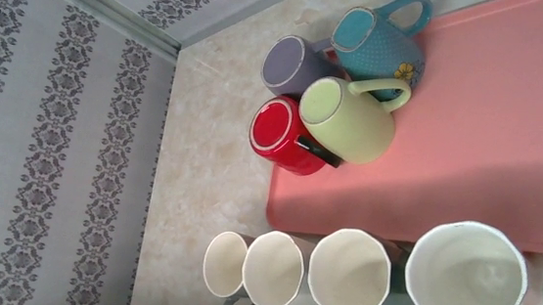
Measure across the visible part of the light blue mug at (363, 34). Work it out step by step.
Actual size ≈ 9.3 cm
Opposite edges: (334, 30), (414, 41)
Size in the image = √((414 − 334)² + (41 − 30)²) = 81 px
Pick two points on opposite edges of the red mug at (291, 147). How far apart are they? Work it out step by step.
Actual size ≈ 11.2 cm
Opposite edges: (261, 107), (311, 173)
Size in the image = √((311 − 261)² + (173 − 107)²) = 83 px
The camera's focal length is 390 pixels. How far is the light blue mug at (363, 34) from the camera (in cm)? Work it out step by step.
Depth = focal length × actual size ÷ size in the image = 390 × 9.3 ÷ 81 = 44.8 cm
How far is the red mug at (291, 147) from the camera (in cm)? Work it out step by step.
Depth = focal length × actual size ÷ size in the image = 390 × 11.2 ÷ 83 = 52.6 cm
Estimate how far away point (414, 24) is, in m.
0.455
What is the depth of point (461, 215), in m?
0.396
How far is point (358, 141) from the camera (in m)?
0.444
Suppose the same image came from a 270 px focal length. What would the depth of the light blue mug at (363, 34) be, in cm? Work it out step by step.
Depth = focal length × actual size ÷ size in the image = 270 × 9.3 ÷ 81 = 31.0 cm
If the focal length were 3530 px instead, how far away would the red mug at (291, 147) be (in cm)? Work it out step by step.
Depth = focal length × actual size ÷ size in the image = 3530 × 11.2 ÷ 83 = 476.3 cm
